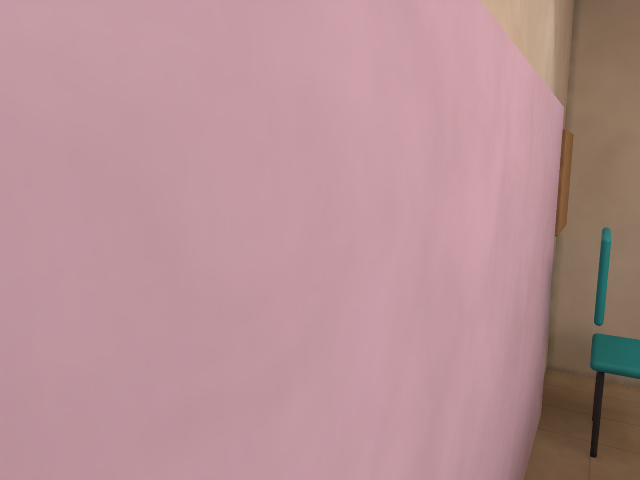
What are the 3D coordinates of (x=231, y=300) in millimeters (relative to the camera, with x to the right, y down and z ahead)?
(-59, 41, 320)

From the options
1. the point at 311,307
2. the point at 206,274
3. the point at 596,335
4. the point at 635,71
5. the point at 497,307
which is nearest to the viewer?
the point at 206,274

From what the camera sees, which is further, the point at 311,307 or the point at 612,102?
the point at 612,102

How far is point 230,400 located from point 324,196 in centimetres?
18.4

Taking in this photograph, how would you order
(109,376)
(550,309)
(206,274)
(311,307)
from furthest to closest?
(550,309)
(311,307)
(206,274)
(109,376)

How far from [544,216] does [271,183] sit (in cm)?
190.3

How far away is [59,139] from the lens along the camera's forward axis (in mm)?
212

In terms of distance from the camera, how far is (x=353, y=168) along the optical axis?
18.06 inches

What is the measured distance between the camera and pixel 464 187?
82.5cm

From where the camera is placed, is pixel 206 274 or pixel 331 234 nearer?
pixel 206 274

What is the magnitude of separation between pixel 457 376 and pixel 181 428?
2.306ft

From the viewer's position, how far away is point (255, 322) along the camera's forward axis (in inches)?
13.58

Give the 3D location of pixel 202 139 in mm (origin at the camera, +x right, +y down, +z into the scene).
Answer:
(-70, -60, 286)

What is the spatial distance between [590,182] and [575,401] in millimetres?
1370

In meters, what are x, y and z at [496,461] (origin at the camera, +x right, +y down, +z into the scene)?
(0.510, 0.640, 1.382)

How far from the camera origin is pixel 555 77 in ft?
7.85

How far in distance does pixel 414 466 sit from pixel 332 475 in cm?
28.2

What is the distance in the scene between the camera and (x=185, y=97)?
27.2cm

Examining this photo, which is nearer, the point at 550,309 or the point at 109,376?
the point at 109,376

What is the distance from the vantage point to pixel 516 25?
1387mm

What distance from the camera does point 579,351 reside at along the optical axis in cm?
323.0

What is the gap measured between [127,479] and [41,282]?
122 mm

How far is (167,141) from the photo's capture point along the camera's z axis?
0.26 meters
